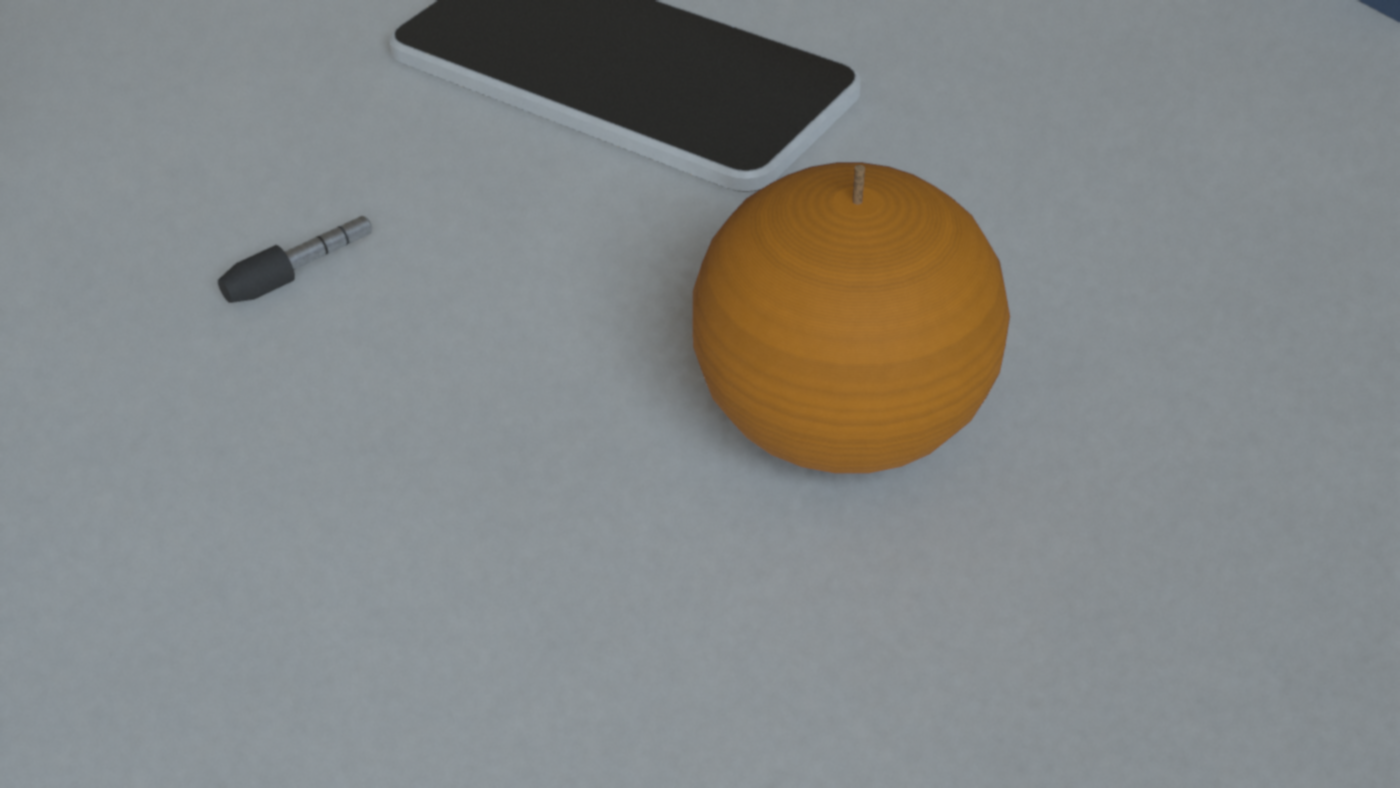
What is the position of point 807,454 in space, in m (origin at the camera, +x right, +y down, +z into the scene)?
(0.027, 0.015, 0.438)

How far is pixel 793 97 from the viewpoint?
0.584 metres

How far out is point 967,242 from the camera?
1.414 ft

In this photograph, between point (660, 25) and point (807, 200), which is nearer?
point (807, 200)

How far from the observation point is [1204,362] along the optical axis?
499 mm

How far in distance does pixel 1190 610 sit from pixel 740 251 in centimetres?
14.4

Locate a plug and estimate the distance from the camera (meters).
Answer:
[283,264], 0.518 meters

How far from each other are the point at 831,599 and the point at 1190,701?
90 millimetres

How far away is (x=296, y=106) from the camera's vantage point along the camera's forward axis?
597mm

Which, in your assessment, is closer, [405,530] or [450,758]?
[450,758]

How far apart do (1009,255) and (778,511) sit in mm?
131

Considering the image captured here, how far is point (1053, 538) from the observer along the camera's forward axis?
450 millimetres

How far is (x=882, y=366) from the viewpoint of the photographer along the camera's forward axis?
1.366ft

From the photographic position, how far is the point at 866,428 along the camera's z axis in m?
0.426

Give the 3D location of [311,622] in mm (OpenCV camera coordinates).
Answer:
(-97, 57, 431)

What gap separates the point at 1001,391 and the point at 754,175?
0.116 metres

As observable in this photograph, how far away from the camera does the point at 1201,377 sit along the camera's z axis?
0.494 meters

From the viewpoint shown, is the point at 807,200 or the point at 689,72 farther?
the point at 689,72
